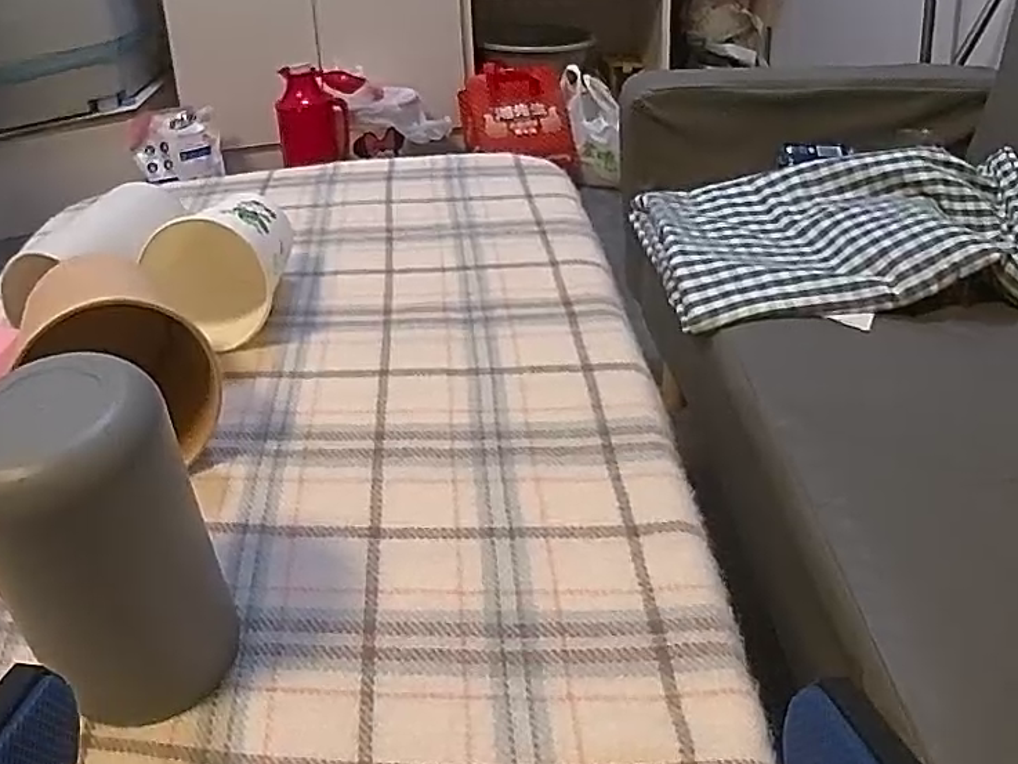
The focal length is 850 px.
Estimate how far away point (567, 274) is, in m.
0.464
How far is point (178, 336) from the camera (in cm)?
34.2
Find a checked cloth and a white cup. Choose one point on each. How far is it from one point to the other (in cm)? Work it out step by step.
Checked cloth: at (876, 228), depth ≈ 83.7 cm
White cup: at (216, 265), depth ≈ 40.5 cm
Difference across the image ≈ 61.5 cm
Depth difference = 83.7 - 40.5 = 43.2 cm
Straight-line distance = √(difference across the image² + depth difference²) = √(61.5² + 43.2²) = 75.2 cm
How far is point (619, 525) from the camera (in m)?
0.309
